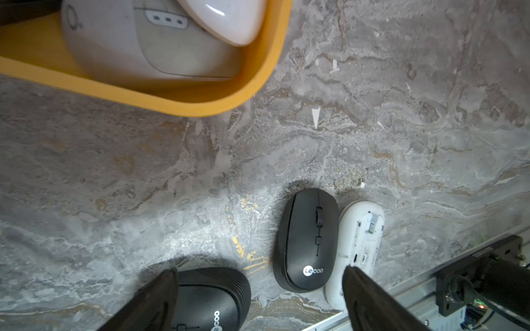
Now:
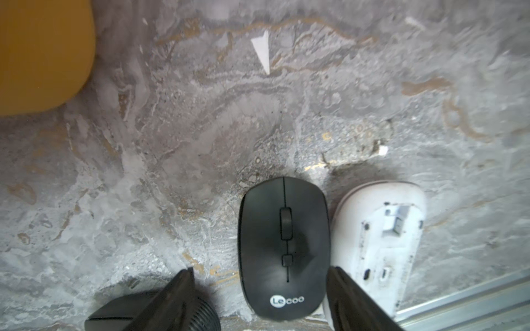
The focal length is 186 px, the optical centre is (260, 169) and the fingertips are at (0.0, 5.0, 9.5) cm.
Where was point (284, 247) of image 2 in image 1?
[317, 232]
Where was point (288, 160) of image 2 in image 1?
[315, 180]
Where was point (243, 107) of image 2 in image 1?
[299, 143]
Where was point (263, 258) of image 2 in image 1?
[304, 237]
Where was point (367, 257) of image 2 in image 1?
[357, 245]
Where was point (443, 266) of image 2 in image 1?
[385, 266]
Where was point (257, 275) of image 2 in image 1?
[299, 249]
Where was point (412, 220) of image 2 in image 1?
[379, 224]
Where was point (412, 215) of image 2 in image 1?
[379, 222]
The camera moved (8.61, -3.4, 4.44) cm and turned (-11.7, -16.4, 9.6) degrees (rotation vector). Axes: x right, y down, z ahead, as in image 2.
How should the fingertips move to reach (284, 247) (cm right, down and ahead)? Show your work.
Match in image 1: (317, 232)
Lens distortion: small
With the camera's turn undone = (317, 232) rotated by (11.7, 16.4, -9.6) degrees = (386, 182)
Disparity in x = 386 - 284 = 102 px
Pixels from centre = 386 - 260 = 126 px
Depth = (focal length * move right - pixels from centre * move ahead) / disparity = (186 * 8.61 - 126 * 4.44) / 102 = (1601.46 - 559.44) / 102 = 1042.02 / 102 = 10.2 cm
Right of the camera ≈ 1.3 cm
Down from the camera ≈ 4.0 cm
From the fingertips = (right, down, depth) - fingertips = (1.3, 4.0, 10.2) - (0.0, 5.0, 9.5) = (1.3, -1.0, 0.7) cm
Between the fingers? maybe
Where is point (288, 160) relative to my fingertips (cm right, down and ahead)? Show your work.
Match in image 1: (315, 180)
Lens distortion: small
With the camera's turn undone = (315, 180) rotated by (11.7, 16.4, -9.6) degrees = (379, 125)
Disparity in x = 379 - 288 = 91 px
Pixels from centre = 379 - 260 = 119 px
Depth = (focal length * move right - pixels from centre * move ahead) / disparity = (186 * 8.61 - 119 * 4.44) / 91 = (1601.46 - 528.36) / 91 = 1073.1 / 91 = 11.8 cm
Right of the camera = (x - centre x) * depth / focal length = (288 - 260) * 11.8 / 186 = 1.8 cm
Down from the camera = (y - centre y) * depth / focal length = (160 - 169) * 11.8 / 186 = -0.6 cm
From the fingertips = (right, down, depth) - fingertips = (1.8, -0.6, 11.8) - (0.0, 5.0, 9.5) = (1.8, -5.6, 2.3) cm
Between the fingers? no
